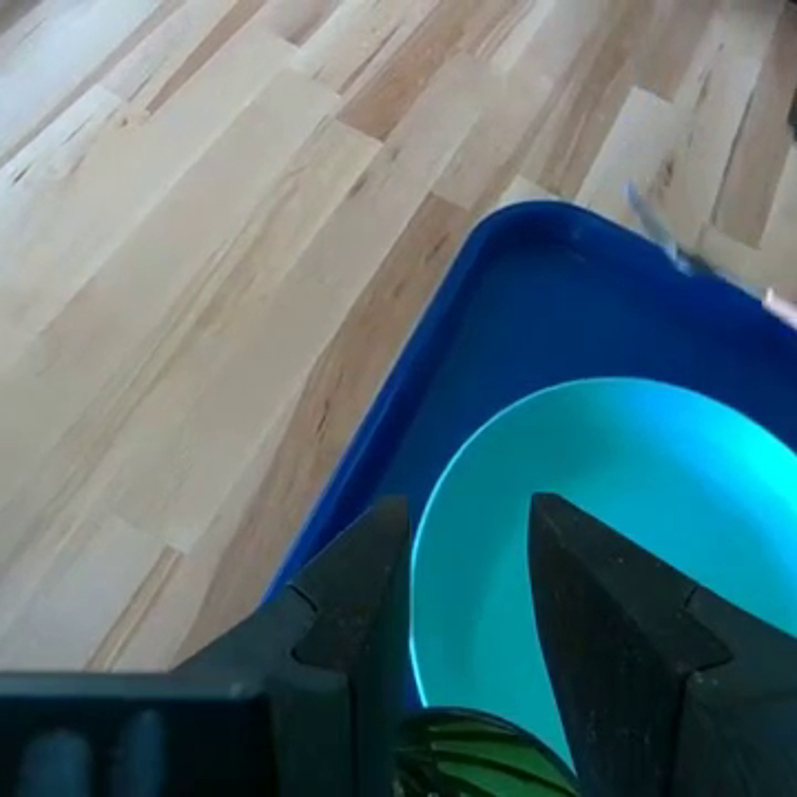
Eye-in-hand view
[INFO] the tray located at column 567, row 306 left-right offset from the jaws (m; positive means left): -0.088
[INFO] fingers to the tray located at column 567, row 306 forward along the tool axis (m): 0.360
